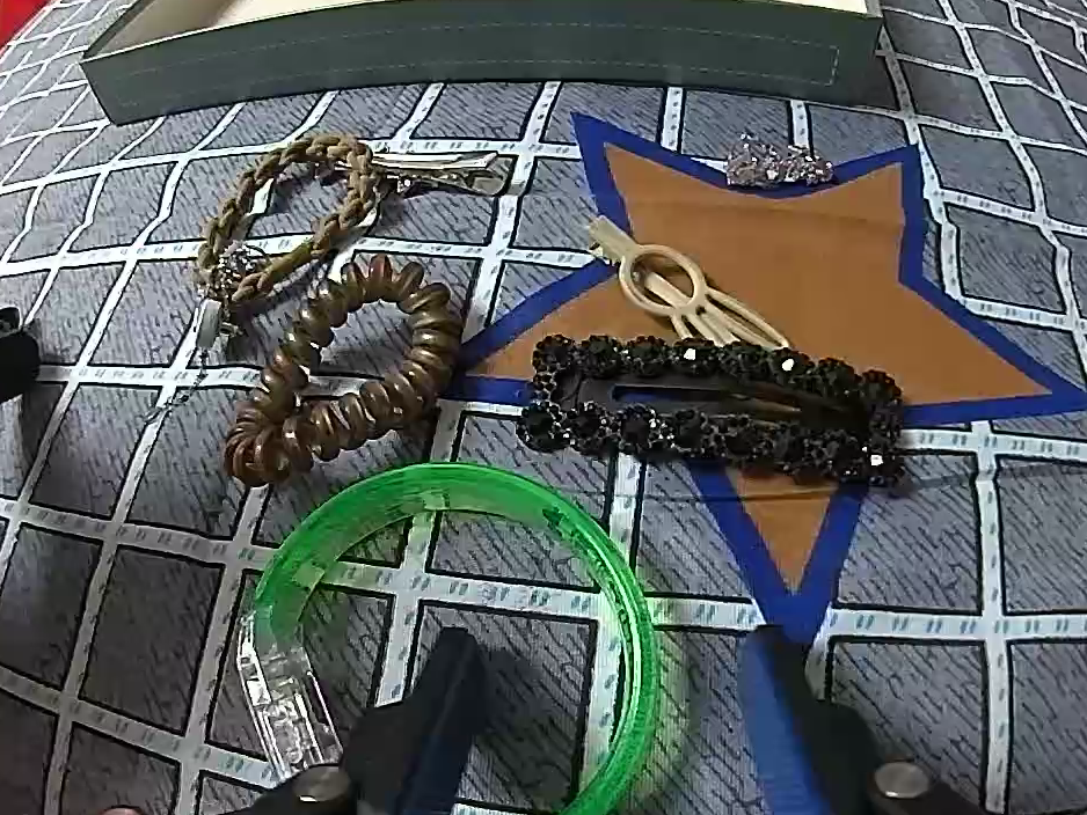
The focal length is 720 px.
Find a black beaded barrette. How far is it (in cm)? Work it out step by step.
Pixel: (648, 397)
Edges: (531, 385), (901, 424)
Span in the image = sqrt((901 - 531)**2 + (424 - 385)**2) = 372 px
Real span ~ 7.9 cm
Distance from the camera = focal length * real span / span in the image = 720 * 7.9 / 372 = 15.3 cm
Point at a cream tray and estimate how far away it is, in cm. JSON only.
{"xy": [764, 0], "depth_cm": 17.0}
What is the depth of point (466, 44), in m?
0.192
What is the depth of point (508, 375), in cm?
15.4
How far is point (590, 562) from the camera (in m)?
0.131
